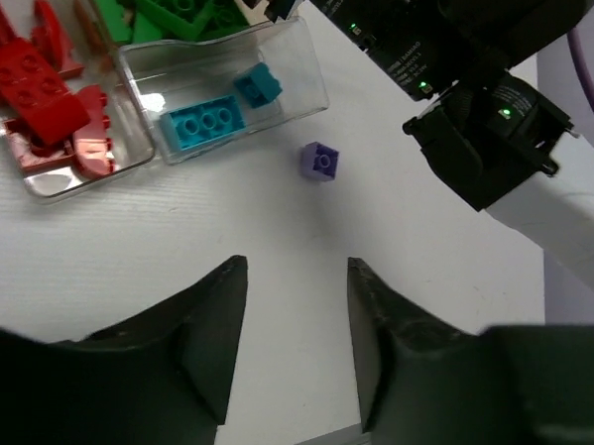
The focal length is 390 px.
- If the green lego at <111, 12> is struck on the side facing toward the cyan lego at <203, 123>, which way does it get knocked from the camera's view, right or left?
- left
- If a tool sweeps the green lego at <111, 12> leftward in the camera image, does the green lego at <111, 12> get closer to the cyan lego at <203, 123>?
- no
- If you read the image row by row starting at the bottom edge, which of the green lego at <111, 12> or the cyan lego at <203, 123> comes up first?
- the cyan lego
